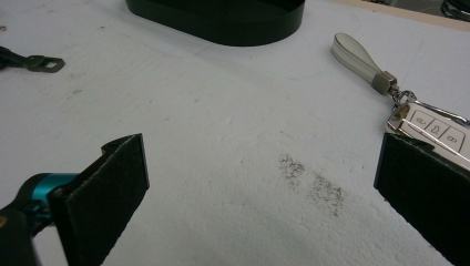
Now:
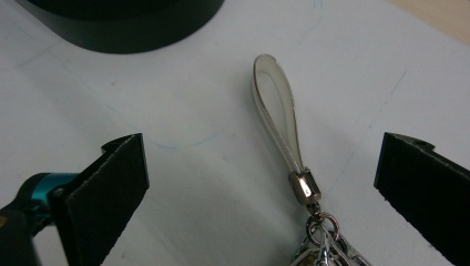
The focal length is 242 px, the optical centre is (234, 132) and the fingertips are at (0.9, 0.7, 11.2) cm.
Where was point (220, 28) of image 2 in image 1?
[304, 32]
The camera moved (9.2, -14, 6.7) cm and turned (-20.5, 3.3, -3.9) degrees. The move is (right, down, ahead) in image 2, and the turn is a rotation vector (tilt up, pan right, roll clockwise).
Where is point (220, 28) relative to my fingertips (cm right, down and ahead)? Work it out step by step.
In image 1: (304, 32)
Lens distortion: small
With the camera's turn undone = (304, 32) rotated by (20.5, -3.3, 3.9) degrees = (316, -83)
Parallax in y = -83 - 28 = -111 px
Pixels from centre = -83 - 132 = -215 px
Depth = (focal length · move down - pixels from centre · move ahead) / parallax = (242 · (-14) - (-215) · 6.7) / (-111) = (-3388 - (-1440.5)) / (-111) = -1947.5 / (-111) = 17.5 cm
Right of the camera = (x - centre x) · depth / focal length = (220 - 234) · 17.5 / 242 = -1.0 cm
Down from the camera = (y - centre y) · depth / focal length = (28 - 132) · 17.5 / 242 = -7.5 cm
From the fingertips = (right, down, depth) - fingertips = (-1.0, -7.5, 17.5) - (0.9, 0.7, 11.2) = (-1.9, -8.2, 6.3) cm
If I closed now, would that point be between the fingertips? no
